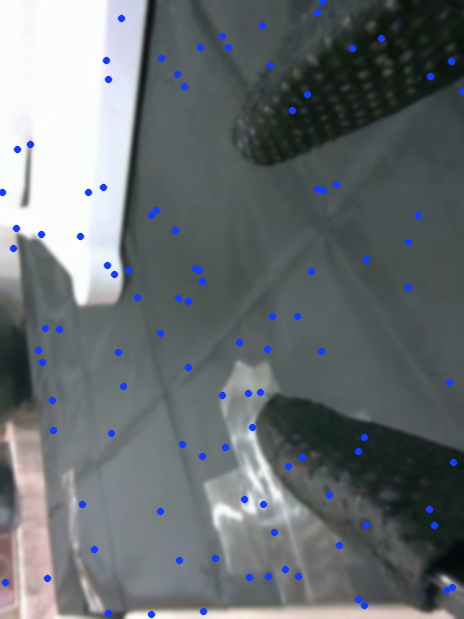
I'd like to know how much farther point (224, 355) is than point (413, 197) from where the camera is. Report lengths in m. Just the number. 0.086
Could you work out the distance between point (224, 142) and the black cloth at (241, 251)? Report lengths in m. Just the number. 0.067
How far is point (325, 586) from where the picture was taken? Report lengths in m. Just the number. 0.163
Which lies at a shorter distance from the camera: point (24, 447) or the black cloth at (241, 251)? black cloth at (241, 251)
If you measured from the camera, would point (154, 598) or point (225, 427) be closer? point (225, 427)
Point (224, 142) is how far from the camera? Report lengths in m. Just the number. 0.224
